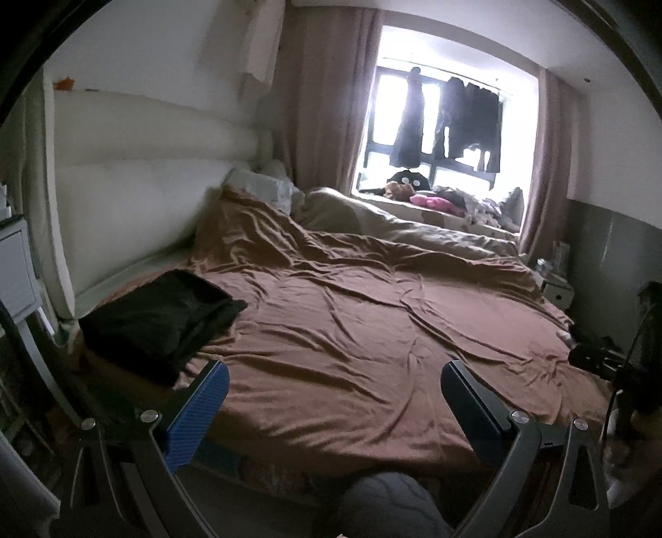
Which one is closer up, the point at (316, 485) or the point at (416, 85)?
The point at (316, 485).
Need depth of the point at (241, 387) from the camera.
About 37 cm.
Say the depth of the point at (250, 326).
About 55 cm.
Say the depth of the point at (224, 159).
About 121 cm.
